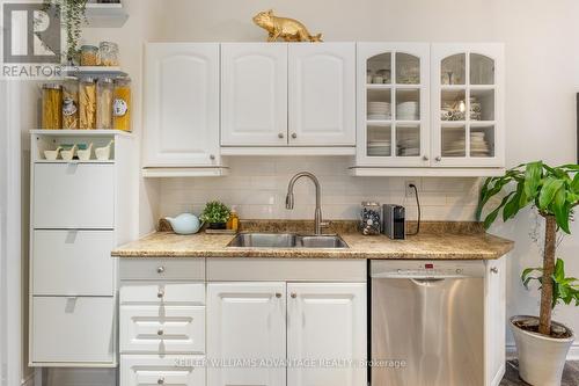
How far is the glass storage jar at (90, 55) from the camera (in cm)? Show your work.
Edges: (89, 44), (89, 66)
Physical span ≈ 12.5 cm
Span in pixels = 66 - 44 = 22 px
Focal length ≈ 340 px
Depth = focal length × physical span / span in pixels = 340 × 12.5 / 22 = 193.2 cm
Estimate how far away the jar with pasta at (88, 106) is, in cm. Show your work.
Edges: (88, 77), (88, 129)
Physical span ≈ 30.3 cm
Span in pixels = 129 - 77 = 52 px
Depth = focal length × physical span / span in pixels = 340 × 30.3 / 52 = 198.1 cm
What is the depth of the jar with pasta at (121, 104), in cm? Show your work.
Edges: (122, 77), (121, 130)
Physical span ≈ 32.4 cm
Span in pixels = √((122 - 121)² + (130 - 77)²) = 53 px
Depth = focal length × physical span / span in pixels = 340 × 32.4 / 53 = 207.8 cm
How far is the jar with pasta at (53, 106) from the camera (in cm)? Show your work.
Edges: (51, 83), (51, 129)
Physical span ≈ 26.5 cm
Span in pixels = 129 - 83 = 46 px
Depth = focal length × physical span / span in pixels = 340 × 26.5 / 46 = 195.9 cm
